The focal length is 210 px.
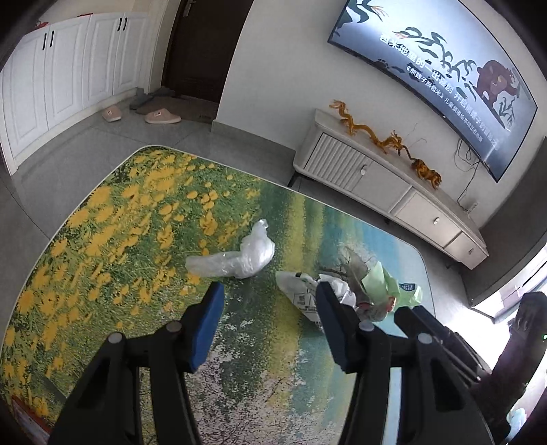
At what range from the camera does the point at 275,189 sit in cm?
32.6

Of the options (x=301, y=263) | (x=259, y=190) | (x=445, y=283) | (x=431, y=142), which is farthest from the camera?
(x=445, y=283)

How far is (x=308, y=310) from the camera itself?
18.5 centimetres

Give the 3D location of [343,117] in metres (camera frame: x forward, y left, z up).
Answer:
(0.954, -0.388, 0.600)

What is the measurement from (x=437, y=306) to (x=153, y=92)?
2.93m

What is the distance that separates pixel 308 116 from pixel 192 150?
0.71 metres

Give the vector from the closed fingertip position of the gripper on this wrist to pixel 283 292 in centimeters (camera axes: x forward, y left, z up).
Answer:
(9.0, -1.4, -3.2)

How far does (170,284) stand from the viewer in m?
0.18

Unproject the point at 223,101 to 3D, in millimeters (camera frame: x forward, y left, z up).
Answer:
(1155, 304, 830)

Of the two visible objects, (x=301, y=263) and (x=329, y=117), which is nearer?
(x=301, y=263)

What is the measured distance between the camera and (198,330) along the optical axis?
7.9 cm

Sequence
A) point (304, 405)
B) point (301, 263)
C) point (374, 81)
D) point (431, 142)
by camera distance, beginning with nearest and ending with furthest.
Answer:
point (304, 405), point (301, 263), point (374, 81), point (431, 142)

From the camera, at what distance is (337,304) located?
9.2 cm

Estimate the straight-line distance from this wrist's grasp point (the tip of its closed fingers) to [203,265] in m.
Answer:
0.09

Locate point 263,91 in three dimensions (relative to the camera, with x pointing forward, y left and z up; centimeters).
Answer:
(105.4, 4.5, 82.1)

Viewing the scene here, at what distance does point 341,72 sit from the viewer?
0.85 metres

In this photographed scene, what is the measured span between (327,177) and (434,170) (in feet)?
2.52

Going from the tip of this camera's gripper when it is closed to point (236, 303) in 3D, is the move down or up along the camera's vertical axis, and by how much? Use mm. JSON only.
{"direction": "down", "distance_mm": 37}

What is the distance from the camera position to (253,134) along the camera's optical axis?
1.26 meters

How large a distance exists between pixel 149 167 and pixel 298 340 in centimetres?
30.9

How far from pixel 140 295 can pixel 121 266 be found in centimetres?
3.9

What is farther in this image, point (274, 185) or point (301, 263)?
point (274, 185)

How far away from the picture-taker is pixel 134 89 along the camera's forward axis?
139.6cm

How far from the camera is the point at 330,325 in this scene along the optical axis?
8.6 cm

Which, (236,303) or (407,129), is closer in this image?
(236,303)

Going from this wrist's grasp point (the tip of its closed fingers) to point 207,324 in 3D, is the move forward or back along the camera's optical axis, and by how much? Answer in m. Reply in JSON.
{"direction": "back", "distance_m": 0.042}

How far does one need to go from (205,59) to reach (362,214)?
1864mm
